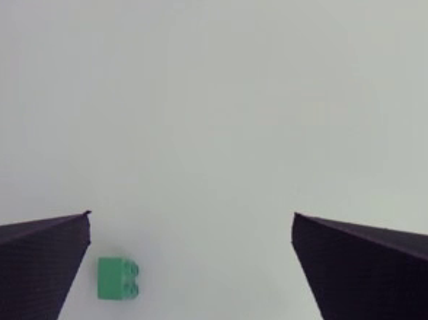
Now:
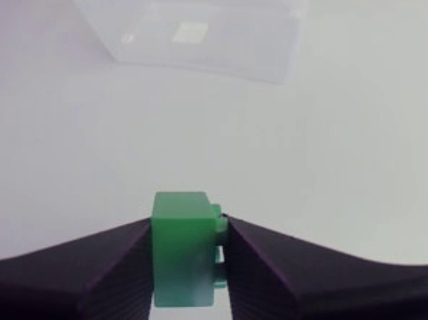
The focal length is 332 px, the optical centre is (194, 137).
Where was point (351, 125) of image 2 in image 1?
[302, 29]
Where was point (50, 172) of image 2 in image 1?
[24, 65]
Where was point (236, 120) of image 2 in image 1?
[196, 19]
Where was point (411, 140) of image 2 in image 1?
[361, 47]
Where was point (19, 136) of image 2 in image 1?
[0, 39]
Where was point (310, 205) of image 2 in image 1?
[258, 89]
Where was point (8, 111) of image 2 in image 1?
out of view
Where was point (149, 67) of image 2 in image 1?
out of view
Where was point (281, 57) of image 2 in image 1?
out of view
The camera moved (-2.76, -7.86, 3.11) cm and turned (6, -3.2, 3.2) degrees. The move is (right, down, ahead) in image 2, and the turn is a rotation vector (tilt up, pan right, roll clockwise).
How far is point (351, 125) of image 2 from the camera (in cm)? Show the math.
Same point in image 1: (302, 29)
Lens distortion: too large to triangulate
Depth by eye ≈ 31.3 cm
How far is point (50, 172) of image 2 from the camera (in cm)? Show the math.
Same point in image 1: (24, 65)
Lens distortion: too large to triangulate
Depth by eye ≈ 34.9 cm
